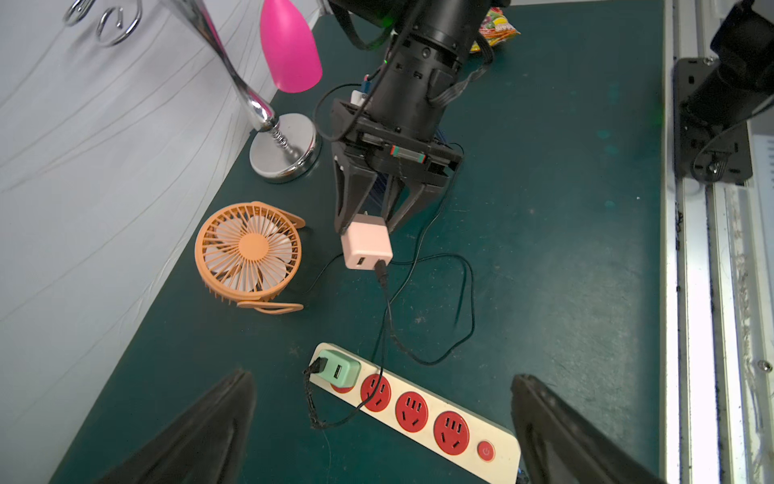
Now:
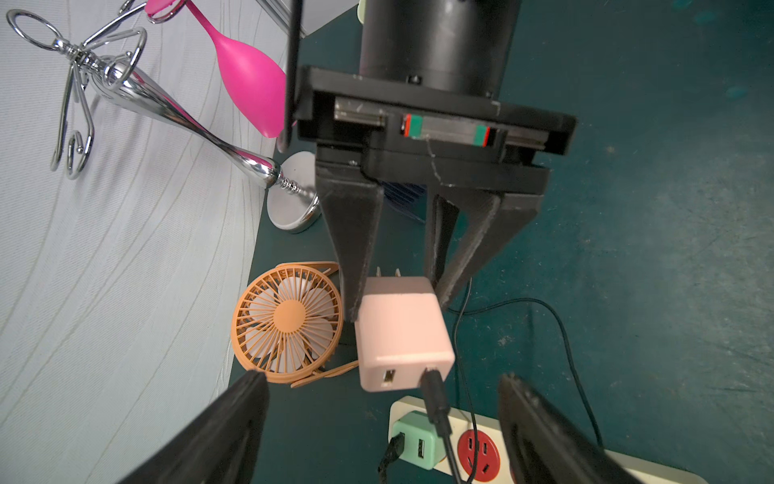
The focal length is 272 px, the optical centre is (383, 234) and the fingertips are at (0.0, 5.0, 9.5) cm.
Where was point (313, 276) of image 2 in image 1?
[282, 223]
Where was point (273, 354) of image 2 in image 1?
[230, 273]
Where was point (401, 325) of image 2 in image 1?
[369, 238]
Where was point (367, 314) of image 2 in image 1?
[352, 230]
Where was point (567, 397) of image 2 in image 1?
[449, 368]
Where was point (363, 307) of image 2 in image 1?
[351, 227]
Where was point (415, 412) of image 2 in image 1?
[337, 352]
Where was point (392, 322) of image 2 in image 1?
[365, 236]
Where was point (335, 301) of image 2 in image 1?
[296, 249]
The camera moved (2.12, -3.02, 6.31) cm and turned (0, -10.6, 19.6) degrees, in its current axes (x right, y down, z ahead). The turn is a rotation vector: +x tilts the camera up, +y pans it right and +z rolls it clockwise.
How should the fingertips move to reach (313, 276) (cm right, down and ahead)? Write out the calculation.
Match in image 1: (282, 223)
Lens distortion: small, but non-square pixels can throw off triangulation
Estimated depth ≈ 34.6 cm
Right of the camera ≈ -8.9 cm
Down from the camera ≈ 5.0 cm
Offset = (right, down, depth) − fingertips = (-8.9, 5.0, 34.6) − (0.0, 5.0, 9.5) = (-8.9, 0.0, 25.1) cm
Between the fingers? no
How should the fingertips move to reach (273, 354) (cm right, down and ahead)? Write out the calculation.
Match in image 1: (230, 273)
Lens distortion: small, but non-square pixels can throw off triangulation
Estimated depth ≈ 30.2 cm
Right of the camera ≈ -12.2 cm
Down from the camera ≈ 12.5 cm
Offset = (right, down, depth) − fingertips = (-12.2, 12.5, 30.2) − (0.0, 5.0, 9.5) = (-12.2, 7.5, 20.7) cm
Between the fingers? no
